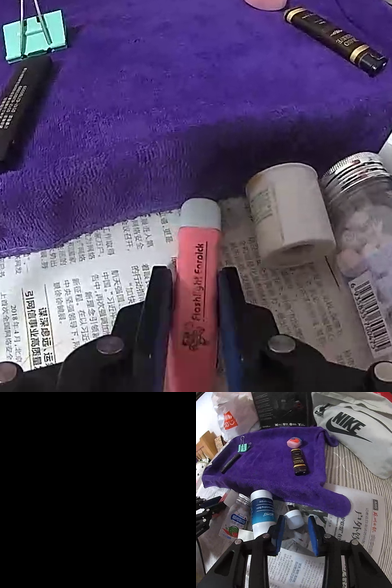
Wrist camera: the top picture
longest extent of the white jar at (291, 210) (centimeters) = 3.8
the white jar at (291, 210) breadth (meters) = 0.027
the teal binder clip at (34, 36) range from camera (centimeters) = 19.1
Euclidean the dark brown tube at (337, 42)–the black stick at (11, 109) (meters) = 0.202
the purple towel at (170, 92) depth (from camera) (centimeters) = 17.7
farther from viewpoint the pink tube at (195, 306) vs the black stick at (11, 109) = black stick
